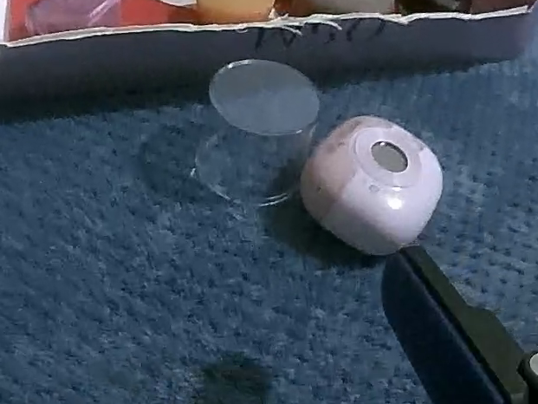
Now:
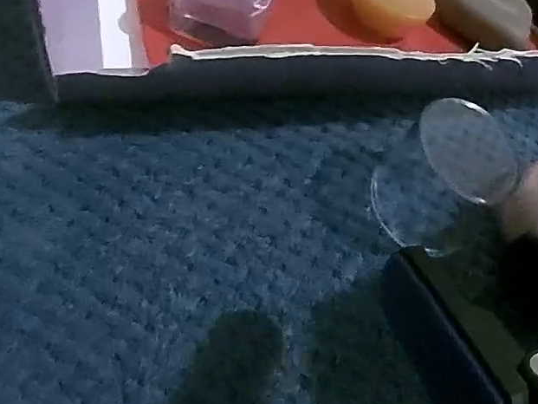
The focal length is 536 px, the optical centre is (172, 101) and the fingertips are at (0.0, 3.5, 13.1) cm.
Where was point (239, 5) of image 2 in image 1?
[77, 18]
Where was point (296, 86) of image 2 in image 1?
[118, 72]
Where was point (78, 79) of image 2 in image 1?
out of view
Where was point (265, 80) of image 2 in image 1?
[79, 65]
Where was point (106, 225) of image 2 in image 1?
out of view
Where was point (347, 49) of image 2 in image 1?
[138, 27]
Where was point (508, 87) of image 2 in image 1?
[353, 59]
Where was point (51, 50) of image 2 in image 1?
out of view
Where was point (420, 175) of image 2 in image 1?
[252, 142]
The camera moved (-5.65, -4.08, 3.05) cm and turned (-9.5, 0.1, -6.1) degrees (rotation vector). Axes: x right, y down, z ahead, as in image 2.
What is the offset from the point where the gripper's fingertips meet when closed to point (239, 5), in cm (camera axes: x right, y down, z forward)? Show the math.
Same point in image 1: (77, 18)
Lens distortion: small
Without the rotation = (77, 18) rotated by (9.5, -0.1, 6.1) degrees = (87, -86)
Parallax in x = 87 - 239 = -152 px
Pixels from centre = 87 - 172 = -85 px
Depth = (focal length * move right - pixels from centre * move ahead) / parallax = (536 * (-5.65) - (-85) * 3.05) / (-152) = (-3028.4 - (-259.25)) / (-152) = -2769.15 / (-152) = 18.2 cm
Right of the camera = (x - centre x) * depth / focal length = (239 - 172) * 18.2 / 536 = 2.3 cm
Down from the camera = (y - centre y) * depth / focal length = (5 - 101) * 18.2 / 536 = -3.3 cm
Offset = (right, down, depth) - fingertips = (2.3, -3.3, 18.2) - (0.0, 3.5, 13.1) = (2.3, -6.8, 5.1) cm
Would the fingertips close on that exact spot? no
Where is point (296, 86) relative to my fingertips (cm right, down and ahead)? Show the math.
Same point in image 1: (118, 72)
Lens distortion: small
Without the rotation = (118, 72) rotated by (9.5, -0.1, 6.1) degrees = (124, -24)
Parallax in x = 124 - 296 = -172 px
Pixels from centre = 124 - 172 = -48 px
Depth = (focal length * move right - pixels from centre * move ahead) / parallax = (536 * (-5.65) - (-48) * 3.05) / (-172) = (-3028.4 - (-146.4)) / (-172) = -2882 / (-172) = 16.8 cm
Right of the camera = (x - centre x) * depth / focal length = (296 - 172) * 16.8 / 536 = 3.9 cm
Down from the camera = (y - centre y) * depth / focal length = (86 - 101) * 16.8 / 536 = -0.5 cm
Offset = (right, down, depth) - fingertips = (3.9, -0.5, 16.8) - (0.0, 3.5, 13.1) = (3.9, -4.0, 3.7) cm
Would the fingertips close on that exact spot? no
